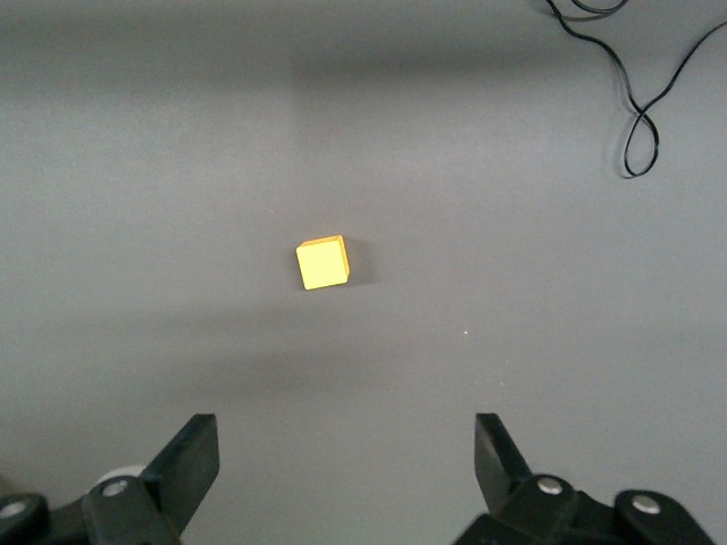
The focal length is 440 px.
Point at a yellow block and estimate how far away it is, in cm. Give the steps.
Position in the image: (322, 256)
Edge pixels: (318, 238), (328, 285)
Size in pixels = √((328 − 318)² + (285 − 238)²) = 48 px
Actual size ≈ 5.5 cm
Distance = focal length × actual size ÷ size in pixels = 440 × 5.5 ÷ 48 = 50.4 cm
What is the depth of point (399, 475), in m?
0.613
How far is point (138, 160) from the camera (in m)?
0.533
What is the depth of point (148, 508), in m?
0.097
